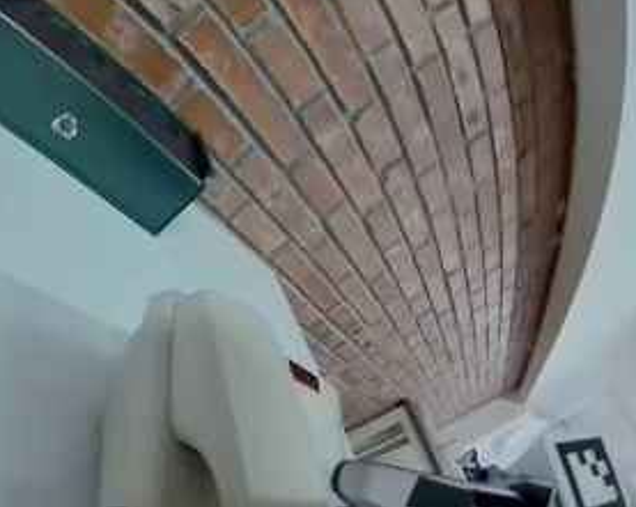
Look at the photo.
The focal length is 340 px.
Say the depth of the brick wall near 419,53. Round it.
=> 50 cm.
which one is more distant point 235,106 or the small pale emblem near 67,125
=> Point 235,106.
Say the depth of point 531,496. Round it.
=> 15 cm.
